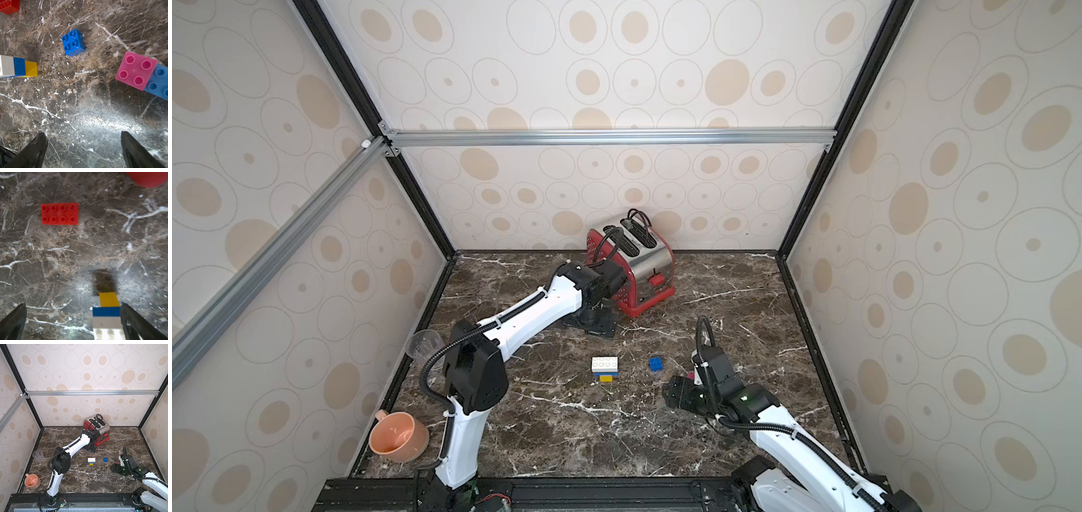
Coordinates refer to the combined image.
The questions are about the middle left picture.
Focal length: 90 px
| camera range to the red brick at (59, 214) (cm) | 16 |
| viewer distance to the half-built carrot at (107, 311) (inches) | 6 |
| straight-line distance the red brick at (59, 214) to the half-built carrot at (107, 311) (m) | 0.17 |
